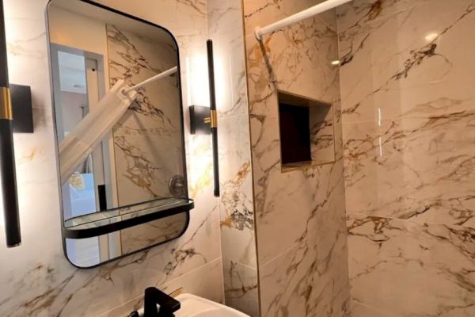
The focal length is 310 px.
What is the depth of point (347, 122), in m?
1.69
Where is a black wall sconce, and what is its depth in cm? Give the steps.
Position in the image: (208, 117)
Endpoints: (207, 41), (216, 196)
Size in pixels = √((216 - 207)² + (196 - 41)²) = 155 px
Actual size ≈ 60.2 cm
Distance from the camera = focal length × actual size / size in pixels = 310 × 60.2 / 155 = 120.4 cm
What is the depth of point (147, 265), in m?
1.03
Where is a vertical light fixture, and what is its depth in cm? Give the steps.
Position in the image: (214, 116)
Endpoints: (209, 40), (217, 196)
Size in pixels = √((217 - 209)² + (196 - 40)²) = 156 px
Actual size ≈ 58.8 cm
Distance from the camera = focal length × actual size / size in pixels = 310 × 58.8 / 156 = 116.8 cm
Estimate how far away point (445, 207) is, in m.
1.41
